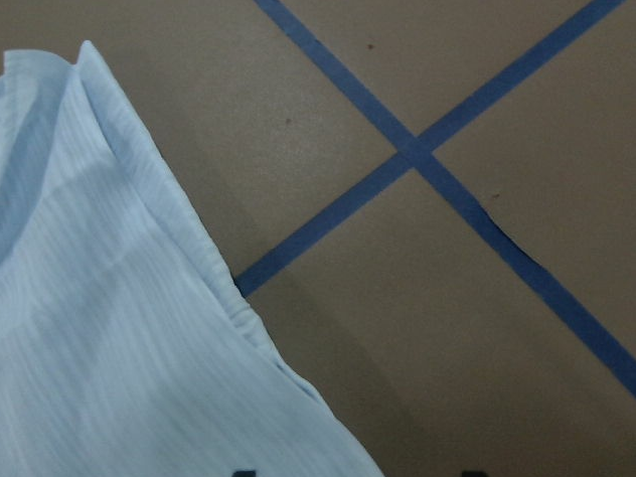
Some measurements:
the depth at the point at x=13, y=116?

23.7 cm

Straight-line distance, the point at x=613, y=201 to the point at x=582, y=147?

2.6 cm

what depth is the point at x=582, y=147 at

19.5 cm

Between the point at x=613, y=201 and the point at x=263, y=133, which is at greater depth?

The point at x=263, y=133

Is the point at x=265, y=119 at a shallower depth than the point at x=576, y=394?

Nope

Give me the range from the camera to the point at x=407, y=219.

19.8 cm

